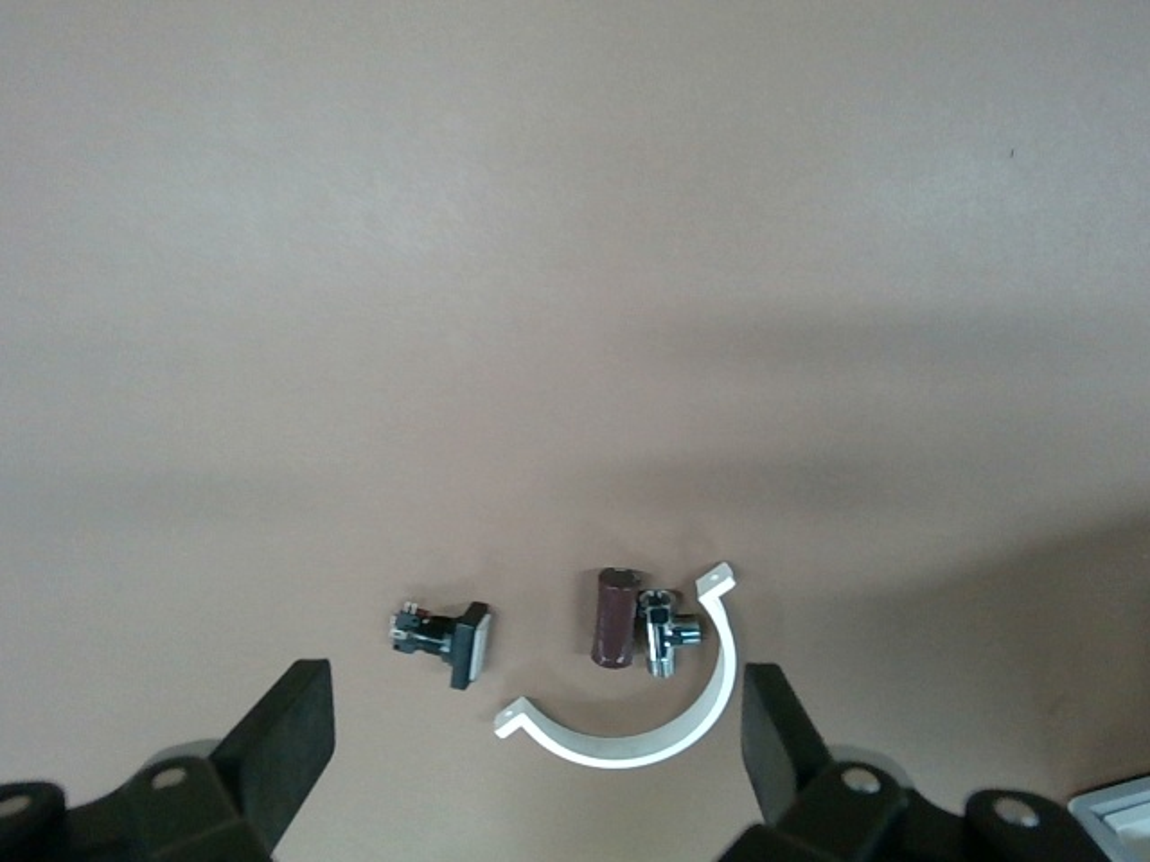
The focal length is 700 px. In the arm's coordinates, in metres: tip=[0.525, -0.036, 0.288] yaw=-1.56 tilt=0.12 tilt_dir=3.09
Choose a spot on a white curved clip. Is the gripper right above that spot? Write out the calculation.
White curved clip: at (604, 753)
Spot straight below the gripper: (567, 439)
Error right in the image ≈ 0.020 m
Error up in the image ≈ -0.229 m
Image right, in the arm's axes = (cos(yaw), sin(yaw)) = (cos(-1.56), sin(-1.56)) = (0.011, -1.000)
Image up, in the arm's axes = (-sin(yaw), cos(yaw)) = (1.000, 0.011)
Move = error right × image right + error up × image up = 0.020 × (0.011, -1.000) + (-0.229) × (1.000, 0.011) = (-0.229, -0.023) m
Target = tip + move = (0.525, -0.036) + (-0.229, -0.023) = (0.296, -0.059) m
Length of the move = √((-0.229)² + (-0.023)²) = 0.230 m
Lined up (within 0.02 m)? 0.230 ≥ 0.02, so no
